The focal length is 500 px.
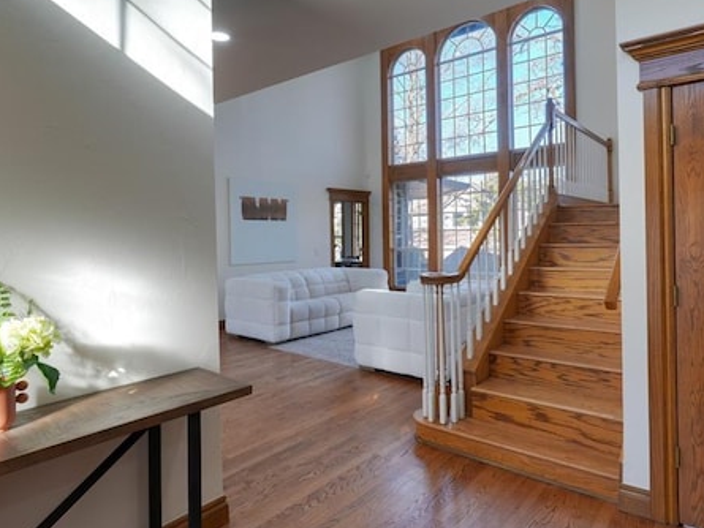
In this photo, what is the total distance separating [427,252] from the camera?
31.3 ft

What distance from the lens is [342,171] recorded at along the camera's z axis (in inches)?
387

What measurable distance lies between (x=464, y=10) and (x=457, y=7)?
0.06 m

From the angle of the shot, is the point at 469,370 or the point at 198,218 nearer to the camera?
the point at 198,218

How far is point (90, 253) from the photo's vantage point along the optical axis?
1.87 meters

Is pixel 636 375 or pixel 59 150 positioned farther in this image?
pixel 636 375

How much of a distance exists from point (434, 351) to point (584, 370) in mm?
911

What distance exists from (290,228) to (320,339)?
3.01 metres

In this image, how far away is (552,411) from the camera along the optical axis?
278cm

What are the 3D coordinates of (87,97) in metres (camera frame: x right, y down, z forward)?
(-0.96, -0.61, 1.84)

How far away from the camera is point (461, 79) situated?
29.1 ft

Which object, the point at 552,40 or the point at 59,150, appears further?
the point at 552,40

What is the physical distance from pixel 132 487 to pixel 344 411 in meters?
1.88

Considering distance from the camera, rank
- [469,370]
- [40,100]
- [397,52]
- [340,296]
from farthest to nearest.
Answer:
[397,52], [340,296], [469,370], [40,100]

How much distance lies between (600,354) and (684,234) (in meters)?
1.32

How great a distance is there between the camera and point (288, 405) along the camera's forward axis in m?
3.90

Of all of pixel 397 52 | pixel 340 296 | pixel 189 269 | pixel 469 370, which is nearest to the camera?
pixel 189 269

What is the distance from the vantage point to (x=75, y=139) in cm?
182

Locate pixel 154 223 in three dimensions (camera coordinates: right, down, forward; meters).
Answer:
(-0.80, -0.17, 2.06)

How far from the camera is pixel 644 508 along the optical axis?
221cm

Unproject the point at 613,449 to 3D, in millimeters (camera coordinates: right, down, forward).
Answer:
(1344, 952, 2552)

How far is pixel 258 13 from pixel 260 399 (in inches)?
110

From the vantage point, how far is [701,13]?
1916 mm
